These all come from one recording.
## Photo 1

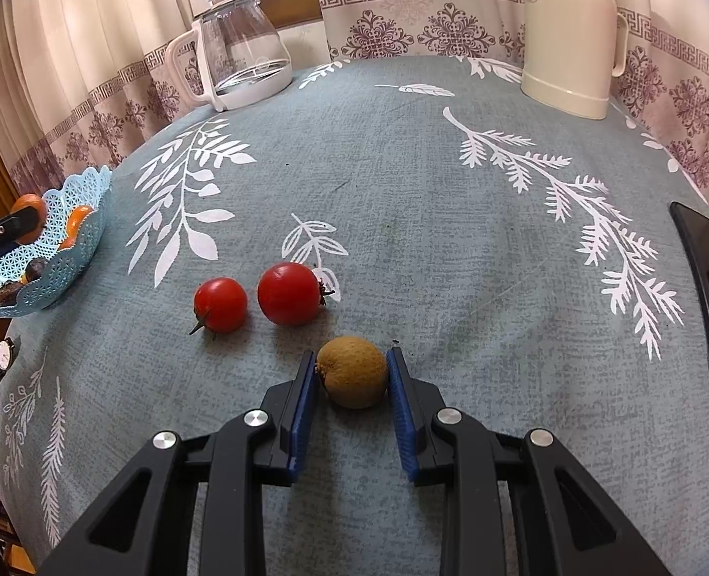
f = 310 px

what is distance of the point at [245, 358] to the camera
13.6 cm
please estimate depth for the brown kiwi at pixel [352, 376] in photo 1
10.5 cm
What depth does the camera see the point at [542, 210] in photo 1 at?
16.2 cm
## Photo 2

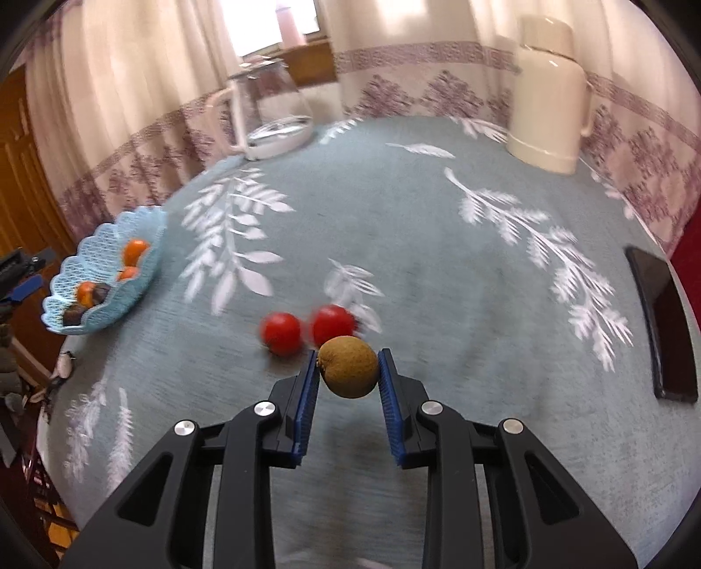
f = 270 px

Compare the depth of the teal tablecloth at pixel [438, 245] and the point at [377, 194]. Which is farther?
The point at [377, 194]
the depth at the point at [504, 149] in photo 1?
20.6 cm
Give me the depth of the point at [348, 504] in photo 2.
10.0 cm
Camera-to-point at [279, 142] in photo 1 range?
27.1 cm
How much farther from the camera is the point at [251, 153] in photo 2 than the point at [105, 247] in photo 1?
21.8 cm
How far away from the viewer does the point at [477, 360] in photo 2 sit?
14.2 cm
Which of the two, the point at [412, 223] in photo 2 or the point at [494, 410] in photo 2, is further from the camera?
The point at [412, 223] in photo 2
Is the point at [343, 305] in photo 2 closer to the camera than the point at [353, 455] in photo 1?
No
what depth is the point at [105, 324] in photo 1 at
16.4 cm
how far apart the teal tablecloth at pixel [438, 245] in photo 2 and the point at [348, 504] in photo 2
19.4 cm
